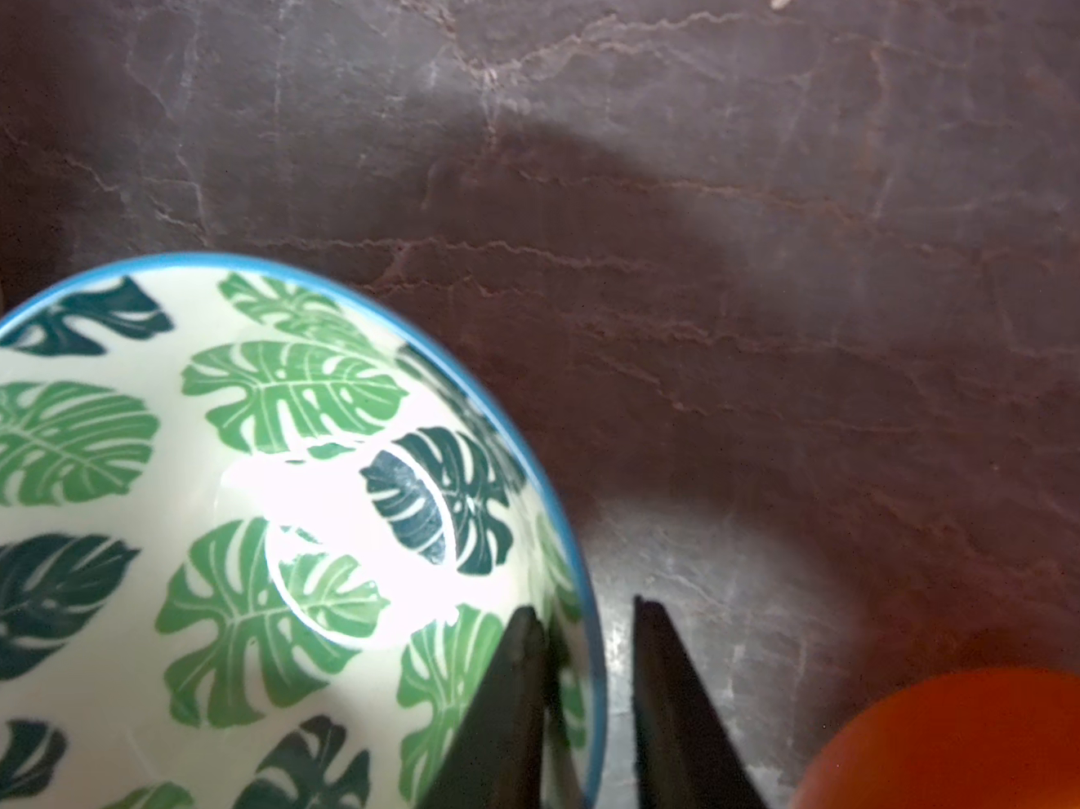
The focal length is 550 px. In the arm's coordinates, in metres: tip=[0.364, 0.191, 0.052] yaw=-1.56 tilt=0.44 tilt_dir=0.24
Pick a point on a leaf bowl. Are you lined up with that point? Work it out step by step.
Leaf bowl: at (213, 524)
Where the gripper would land: (584, 638)
Gap right in the picture ≈ -0.089 m
Gap up in the picture ≈ 0.006 m
Picture right, in the arm's axes = (cos(yaw), sin(yaw)) = (cos(-1.56), sin(-1.56)) = (0.011, -1.000)
Picture up, in the arm's axes = (-sin(yaw), cos(yaw)) = (1.000, 0.011)
Move = gap right × picture right + gap up × picture up = -0.089 × (0.011, -1.000) + 0.006 × (1.000, 0.011) = (0.005, 0.089) m
New position = tip + move = (0.364, 0.191) + (0.005, 0.089) = (0.369, 0.280) m
Length of the move = √(0.005² + 0.089²) = 0.089 m
Lined up (within 0.02 m)? 0.089 ≥ 0.02, so no
